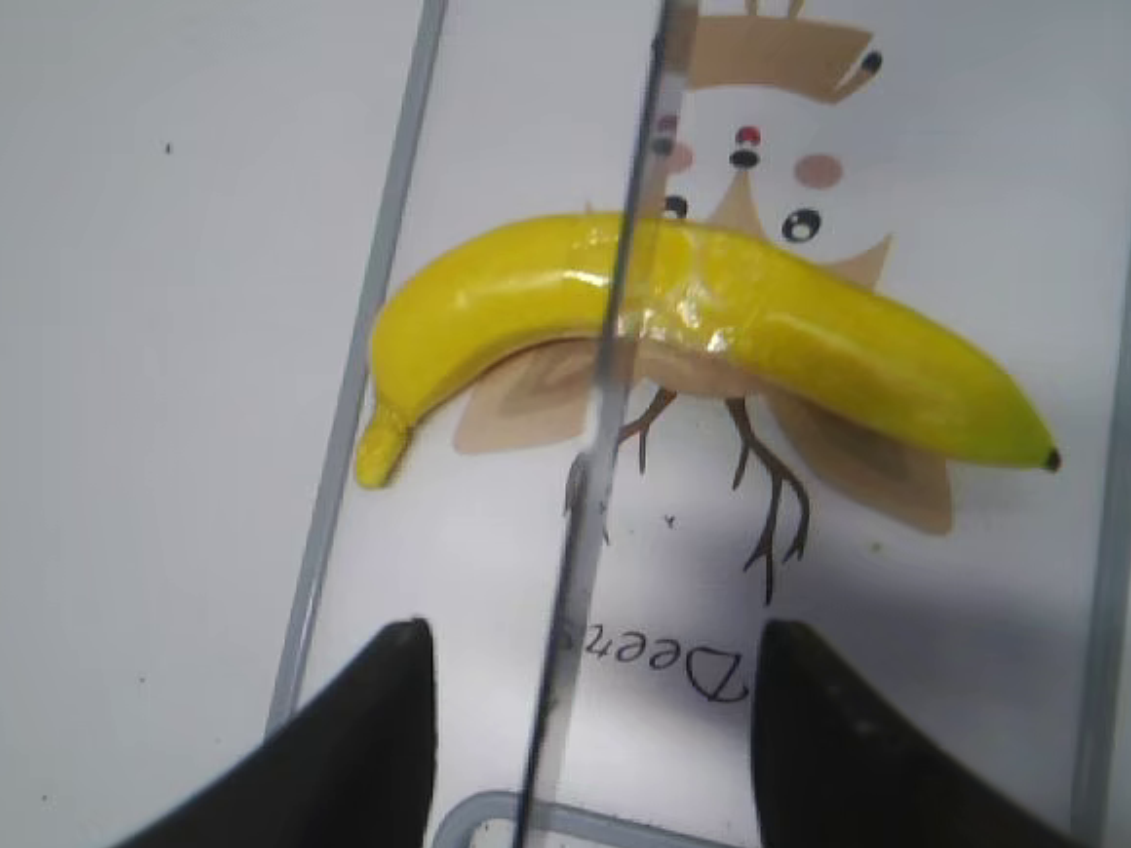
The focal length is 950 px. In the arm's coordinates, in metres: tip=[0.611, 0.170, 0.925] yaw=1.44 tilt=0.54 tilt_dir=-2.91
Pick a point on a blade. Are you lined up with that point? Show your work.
Blade: at (603, 490)
Spot straight below the gripper: (691, 636)
Gap right in the image ≈ -0.023 m
Gap up in the image ≈ 0.038 m
Image right, in the arm's axes = (cos(yaw), sin(yaw)) = (cos(1.44), sin(1.44)) = (0.130, 0.991)
Image up, in the arm's axes = (-sin(yaw), cos(yaw)) = (-0.991, 0.130)
Move = gap right × image right + gap up × image up = -0.023 × (0.130, 0.991) + 0.038 × (-0.991, 0.130) = (-0.041, -0.018) m
Goal = tip + move = (0.611, 0.170) + (-0.041, -0.018) = (0.570, 0.152) m
Length of the move = √((-0.041)² + (-0.018)²) = 0.045 m
Lined up (within 0.02 m)? 0.045 ≥ 0.02, so no
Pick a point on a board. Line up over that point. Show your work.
Board: at (979, 568)
Spot straight below the gripper: (691, 636)
Gap right in the image ≈ 0.070 m
Gap up in the image ≈ 0.018 m
Image right, in the arm's axes = (cos(yaw), sin(yaw)) = (cos(1.44), sin(1.44)) = (0.130, 0.991)
Image up, in the arm's axes = (-sin(yaw), cos(yaw)) = (-0.991, 0.130)
Move = gap right × image right + gap up × image up = 0.070 × (0.130, 0.991) + 0.018 × (-0.991, 0.130) = (-0.009, 0.072) m
Goal = tip + move = (0.611, 0.170) + (-0.009, 0.072) = (0.602, 0.242) m
Length of the move = √((-0.009)² + 0.072²) = 0.073 m
Lined up before moving (within 0.02 m)? 0.073 ≥ 0.02, so no
